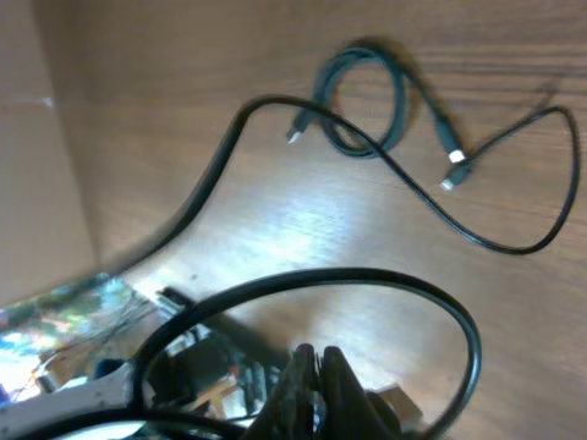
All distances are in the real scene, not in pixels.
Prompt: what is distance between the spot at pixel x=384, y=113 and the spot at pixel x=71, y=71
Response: About 68.3 cm, straight-line.

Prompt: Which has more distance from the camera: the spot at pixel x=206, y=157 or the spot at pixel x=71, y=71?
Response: The spot at pixel x=71, y=71 is farther.

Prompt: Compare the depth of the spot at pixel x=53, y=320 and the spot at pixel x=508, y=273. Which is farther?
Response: It would be the spot at pixel x=53, y=320.

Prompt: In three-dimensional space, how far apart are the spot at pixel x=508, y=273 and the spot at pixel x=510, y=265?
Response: Around 0.6 cm.

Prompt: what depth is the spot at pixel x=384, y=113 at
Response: Approximately 31.1 cm.

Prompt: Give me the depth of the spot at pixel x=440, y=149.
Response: 28.6 cm or so.

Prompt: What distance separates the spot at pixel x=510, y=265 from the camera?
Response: 27.2 cm or so.

